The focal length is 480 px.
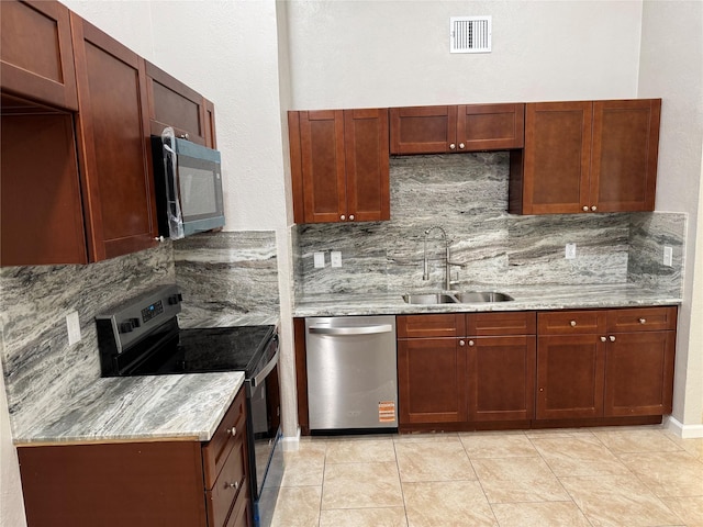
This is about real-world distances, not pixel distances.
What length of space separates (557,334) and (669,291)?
0.80 metres

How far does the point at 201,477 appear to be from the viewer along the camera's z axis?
5.22 feet

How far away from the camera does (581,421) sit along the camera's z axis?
325 centimetres

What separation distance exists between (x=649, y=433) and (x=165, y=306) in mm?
3135

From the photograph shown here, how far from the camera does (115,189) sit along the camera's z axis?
1654 millimetres

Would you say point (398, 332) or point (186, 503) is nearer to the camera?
point (186, 503)

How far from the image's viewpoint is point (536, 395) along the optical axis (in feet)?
10.4

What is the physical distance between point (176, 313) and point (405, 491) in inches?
63.1

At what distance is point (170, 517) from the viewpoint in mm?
1594

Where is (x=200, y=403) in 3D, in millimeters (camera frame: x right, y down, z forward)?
(-550, 510, 1760)

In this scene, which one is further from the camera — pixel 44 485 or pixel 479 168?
pixel 479 168

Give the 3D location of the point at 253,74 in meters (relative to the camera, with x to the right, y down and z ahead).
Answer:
(-0.58, -1.12, 2.87)

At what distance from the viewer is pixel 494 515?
7.97 feet

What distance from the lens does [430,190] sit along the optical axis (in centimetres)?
360

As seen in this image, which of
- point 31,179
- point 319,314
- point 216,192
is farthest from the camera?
point 319,314

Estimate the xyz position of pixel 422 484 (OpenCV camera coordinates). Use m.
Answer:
(0.40, 1.24, 2.71)

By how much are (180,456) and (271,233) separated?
1.62 m

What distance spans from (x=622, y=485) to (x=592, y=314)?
39.8 inches

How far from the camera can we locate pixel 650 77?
3322 millimetres

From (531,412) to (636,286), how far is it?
4.09ft

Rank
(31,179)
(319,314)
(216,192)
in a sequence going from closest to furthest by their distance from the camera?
1. (31,179)
2. (216,192)
3. (319,314)

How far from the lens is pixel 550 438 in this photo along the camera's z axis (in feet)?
10.3
